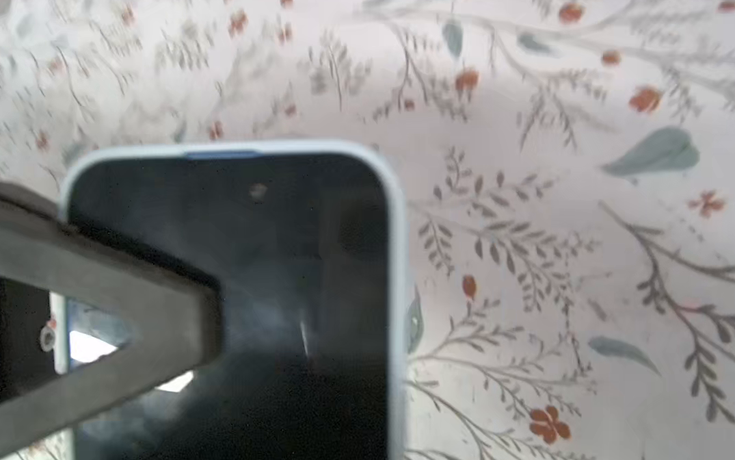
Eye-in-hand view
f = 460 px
Query: How far off is the surface at (313,313) from the phone case at pixel (397,268)? (in centimetres) Tell me briefly.
Result: approx 1.8 centimetres
Query: How far off is the surface at (380,215) from the surface at (365,156)? (in centimetres) Tell me briefly.
Result: approx 1.1 centimetres
Query: How far off is the surface at (441,327) from the surface at (727,274)? (in centimetres) Tell me briefly.
Result: approx 10.7 centimetres
Query: How far off is the surface at (446,54) from the surface at (20,296)? (in centimetres) Tell me briefly.
Result: approx 23.2 centimetres
Query: Which object lies further away from the lens, the phone case at pixel (397,268) or the surface at (441,327)? Tell me briefly.
Result: The surface at (441,327) is further away.
